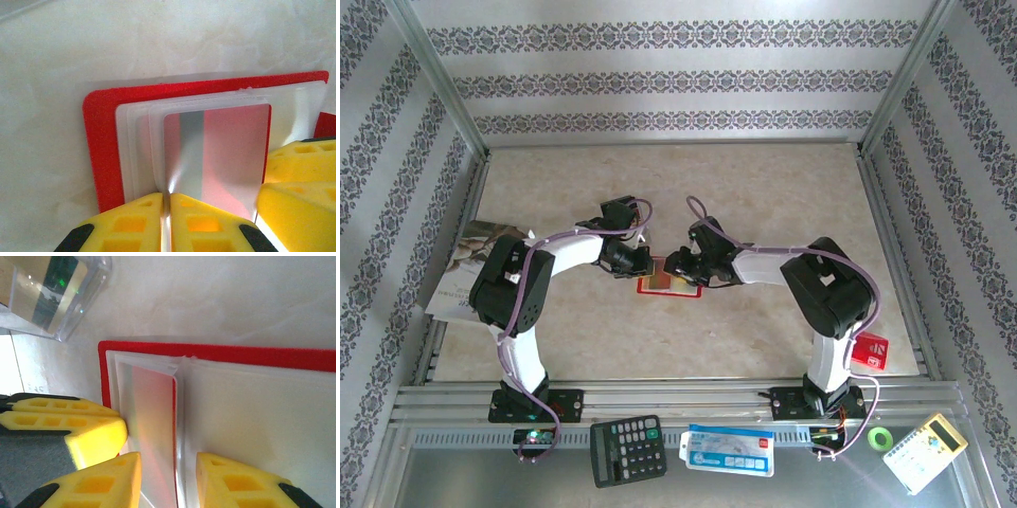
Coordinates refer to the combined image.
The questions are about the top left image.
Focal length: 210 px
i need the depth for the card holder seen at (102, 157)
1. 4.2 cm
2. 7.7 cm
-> 2.
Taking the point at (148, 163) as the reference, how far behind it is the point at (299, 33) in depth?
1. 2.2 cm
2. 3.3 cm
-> 2.
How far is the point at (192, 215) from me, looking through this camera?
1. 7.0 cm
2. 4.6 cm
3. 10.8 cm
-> 1.
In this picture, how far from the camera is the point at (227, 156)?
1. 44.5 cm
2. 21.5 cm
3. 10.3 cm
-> 3.
